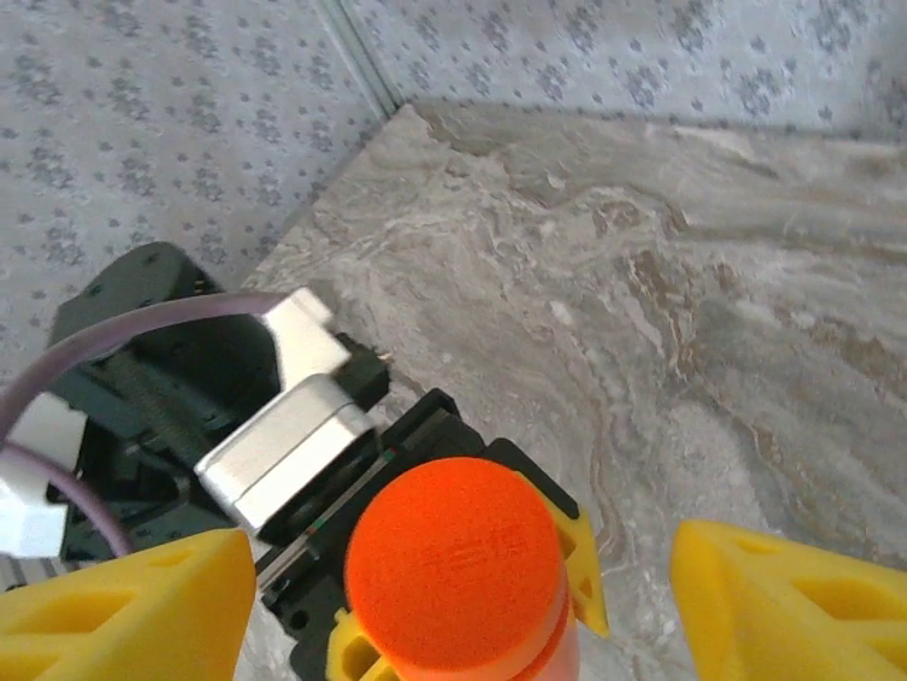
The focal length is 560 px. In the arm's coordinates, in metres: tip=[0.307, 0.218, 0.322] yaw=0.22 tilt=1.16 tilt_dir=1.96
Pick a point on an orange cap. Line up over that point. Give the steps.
Orange cap: at (458, 580)
Spot straight below the gripper: (514, 594)
Gap right in the image ≈ -0.011 m
Gap up in the image ≈ 0.004 m
Image right, in the arm's axes = (cos(yaw), sin(yaw)) = (cos(0.22), sin(0.22)) = (0.976, 0.218)
Image up, in the arm's axes = (-sin(yaw), cos(yaw)) = (-0.218, 0.976)
Move = gap right × image right + gap up × image up = -0.011 × (0.976, 0.218) + 0.004 × (-0.218, 0.976) = (-0.012, 0.002) m
Goal = tip + move = (0.307, 0.218) + (-0.012, 0.002) = (0.295, 0.220) m
Distance to move = √((-0.012)² + 0.002²) = 0.012 m
Lined up before moving (within 0.02 m)? 0.012 < 0.02, so yes
